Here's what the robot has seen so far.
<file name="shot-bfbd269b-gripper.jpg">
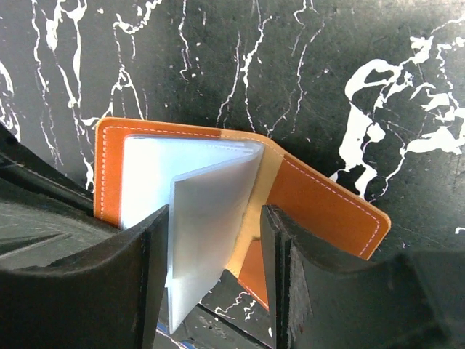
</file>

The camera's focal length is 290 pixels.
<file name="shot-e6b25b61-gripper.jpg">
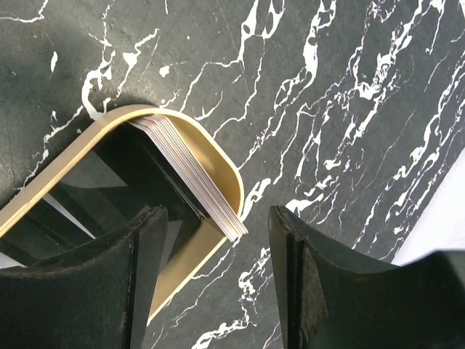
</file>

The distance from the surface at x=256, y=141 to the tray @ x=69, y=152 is 134mm.
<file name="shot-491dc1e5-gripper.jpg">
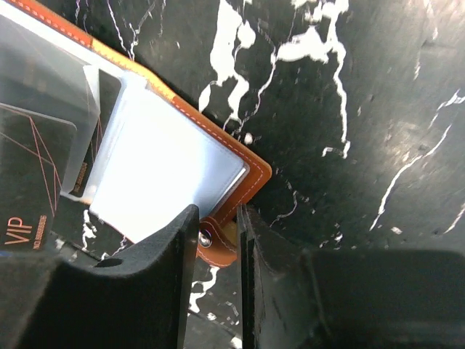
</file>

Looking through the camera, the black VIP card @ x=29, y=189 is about 131mm away.
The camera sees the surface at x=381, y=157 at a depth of 117mm.
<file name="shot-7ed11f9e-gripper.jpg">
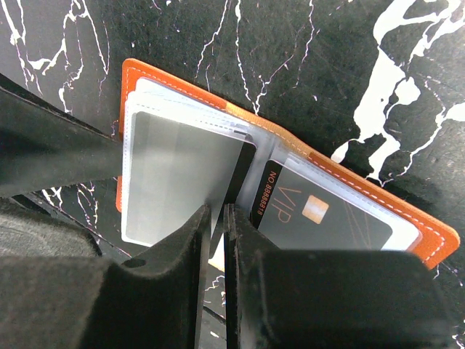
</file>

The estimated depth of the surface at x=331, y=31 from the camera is 99mm.
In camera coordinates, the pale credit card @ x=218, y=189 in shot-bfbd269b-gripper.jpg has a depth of 142mm.
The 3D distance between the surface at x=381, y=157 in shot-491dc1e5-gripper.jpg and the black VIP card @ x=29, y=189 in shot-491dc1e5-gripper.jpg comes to 157mm.
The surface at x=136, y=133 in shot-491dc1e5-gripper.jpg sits 142mm from the camera.
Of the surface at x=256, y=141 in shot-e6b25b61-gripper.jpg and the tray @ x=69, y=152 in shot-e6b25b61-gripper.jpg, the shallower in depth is the tray @ x=69, y=152 in shot-e6b25b61-gripper.jpg.
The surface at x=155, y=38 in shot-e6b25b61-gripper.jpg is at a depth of 170mm.
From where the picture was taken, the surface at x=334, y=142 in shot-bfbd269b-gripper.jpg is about 140mm away.
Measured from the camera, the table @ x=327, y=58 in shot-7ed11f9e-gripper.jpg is 103mm away.
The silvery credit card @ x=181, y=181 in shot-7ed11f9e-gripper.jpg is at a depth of 142mm.
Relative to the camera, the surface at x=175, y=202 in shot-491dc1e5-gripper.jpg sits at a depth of 154mm.
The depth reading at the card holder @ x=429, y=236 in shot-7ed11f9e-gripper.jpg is 110mm.
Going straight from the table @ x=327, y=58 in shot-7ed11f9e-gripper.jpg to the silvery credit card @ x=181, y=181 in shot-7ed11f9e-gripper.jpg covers 84mm.
